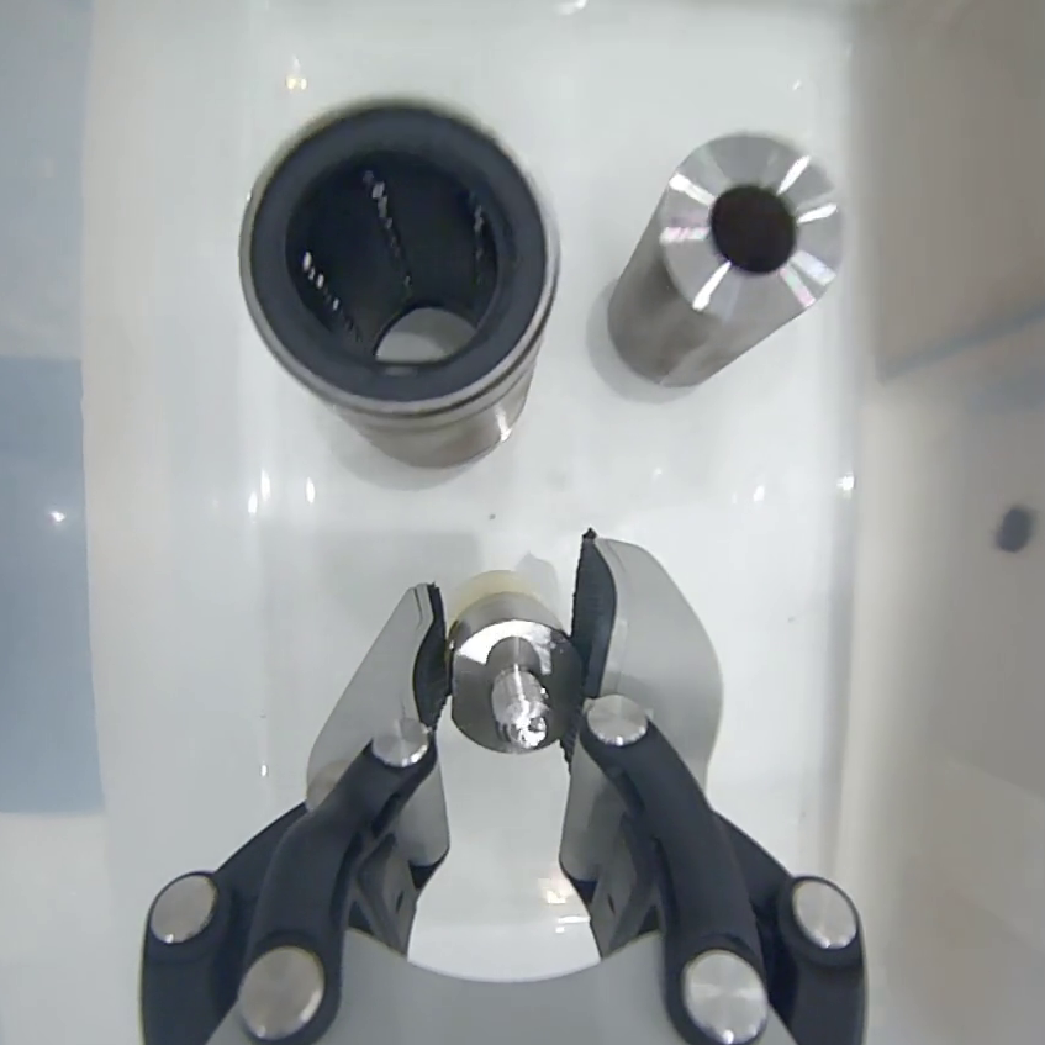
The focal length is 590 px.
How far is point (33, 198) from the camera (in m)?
0.150
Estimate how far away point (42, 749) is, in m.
0.165
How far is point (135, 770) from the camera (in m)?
0.167
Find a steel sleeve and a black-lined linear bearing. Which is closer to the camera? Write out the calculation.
Steel sleeve: at (723, 263), depth ~ 11.4 cm
Black-lined linear bearing: at (399, 296), depth ~ 14.5 cm
Compare the depths: 11.4 < 14.5
Answer: steel sleeve
